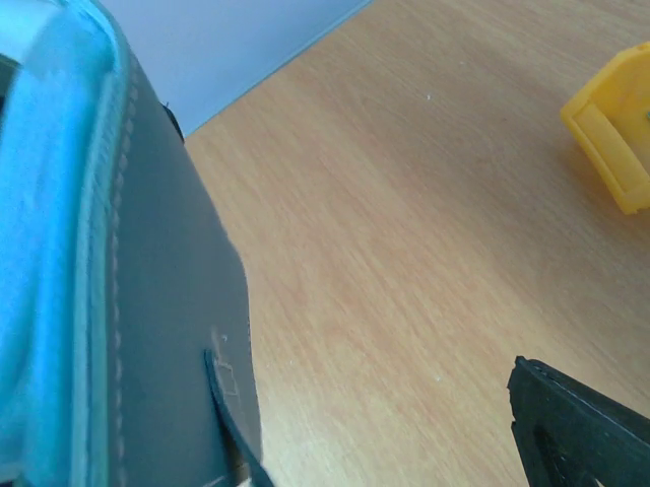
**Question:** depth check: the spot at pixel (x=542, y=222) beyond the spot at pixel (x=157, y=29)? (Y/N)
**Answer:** N.

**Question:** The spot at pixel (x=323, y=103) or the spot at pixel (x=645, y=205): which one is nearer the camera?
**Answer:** The spot at pixel (x=645, y=205).

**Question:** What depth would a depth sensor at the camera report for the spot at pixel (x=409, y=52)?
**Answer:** About 51.1 cm.

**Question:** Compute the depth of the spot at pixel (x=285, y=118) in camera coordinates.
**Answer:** About 53.0 cm.

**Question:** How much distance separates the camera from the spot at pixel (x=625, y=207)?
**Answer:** About 32.5 cm.

